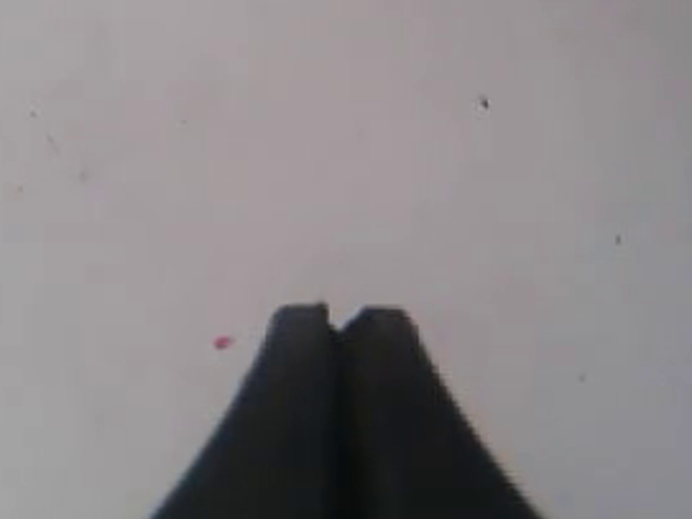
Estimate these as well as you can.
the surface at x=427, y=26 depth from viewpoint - 41 centimetres.
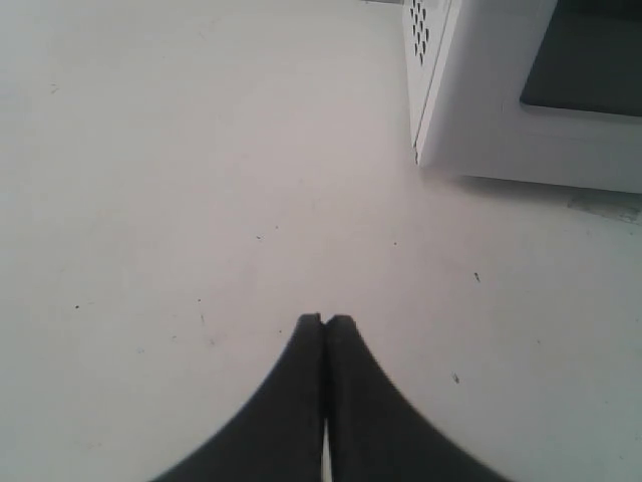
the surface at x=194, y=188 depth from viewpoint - 35 centimetres.
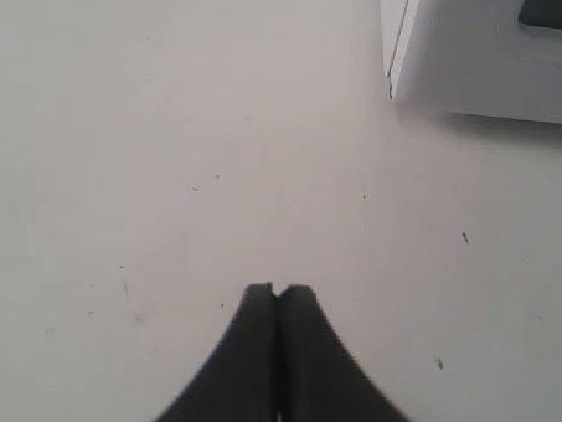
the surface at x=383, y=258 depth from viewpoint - 30 centimetres.
